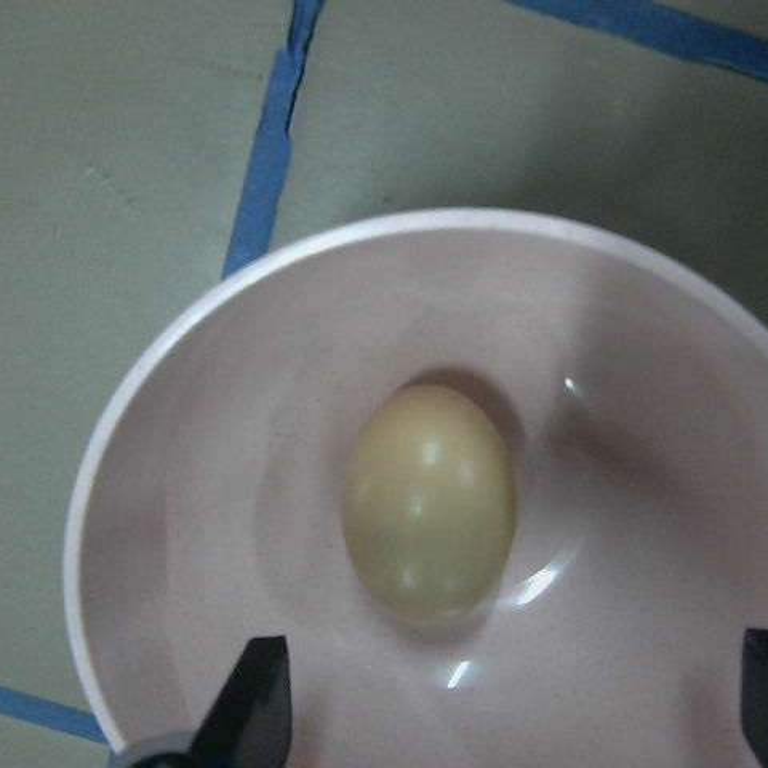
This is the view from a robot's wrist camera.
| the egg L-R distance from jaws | left: 0.02 meters |
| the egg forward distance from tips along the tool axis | 0.01 meters |
